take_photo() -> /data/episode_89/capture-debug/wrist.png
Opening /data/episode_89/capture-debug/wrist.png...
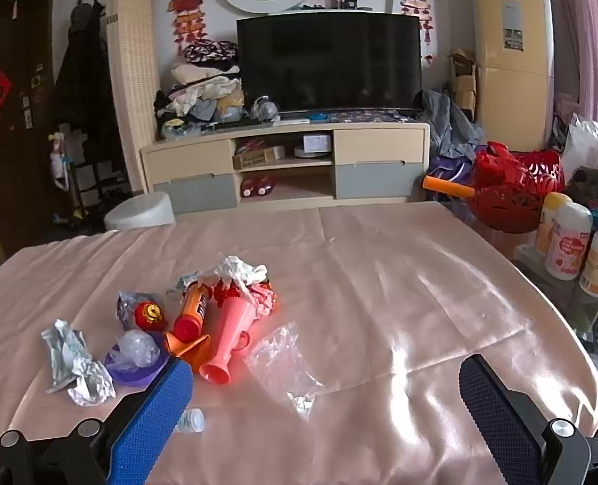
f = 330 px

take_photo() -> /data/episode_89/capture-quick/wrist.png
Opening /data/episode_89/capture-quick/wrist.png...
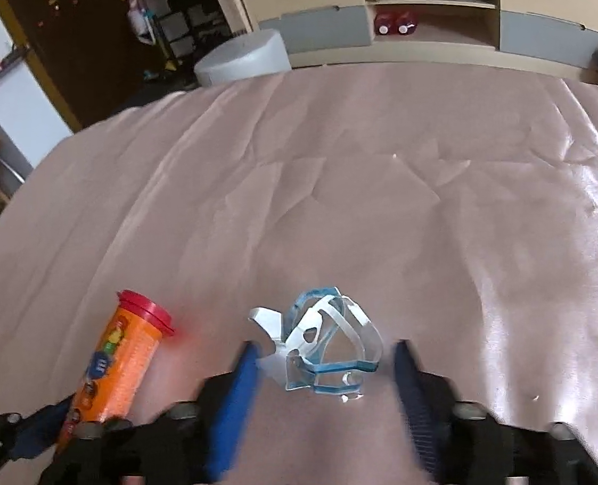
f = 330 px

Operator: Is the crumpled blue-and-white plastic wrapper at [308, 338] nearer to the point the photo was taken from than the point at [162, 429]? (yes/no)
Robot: no
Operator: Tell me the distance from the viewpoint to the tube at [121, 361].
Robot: Maybe 13 cm.
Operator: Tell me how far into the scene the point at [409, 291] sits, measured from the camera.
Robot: Around 14 cm.
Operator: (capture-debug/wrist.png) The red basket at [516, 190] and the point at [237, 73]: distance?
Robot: Approximately 172 cm.
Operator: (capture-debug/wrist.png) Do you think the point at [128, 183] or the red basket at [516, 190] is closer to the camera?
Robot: That would be the red basket at [516, 190].
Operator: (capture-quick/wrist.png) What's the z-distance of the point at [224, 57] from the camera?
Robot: It's roughly 99 cm from the lens.
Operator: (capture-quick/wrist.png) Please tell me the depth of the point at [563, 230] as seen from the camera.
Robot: Somewhere near 13 cm.
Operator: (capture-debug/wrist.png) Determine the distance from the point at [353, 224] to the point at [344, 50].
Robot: Around 160 cm, point to point.
